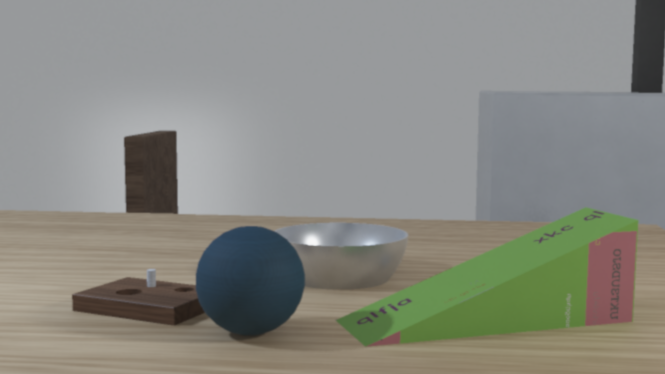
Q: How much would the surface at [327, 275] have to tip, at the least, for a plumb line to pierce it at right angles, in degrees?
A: 62
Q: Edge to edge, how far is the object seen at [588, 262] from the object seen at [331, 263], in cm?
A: 6.5
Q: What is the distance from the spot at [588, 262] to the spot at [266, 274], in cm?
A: 20.7
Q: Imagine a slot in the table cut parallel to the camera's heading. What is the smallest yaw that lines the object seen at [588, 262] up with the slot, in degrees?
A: 73
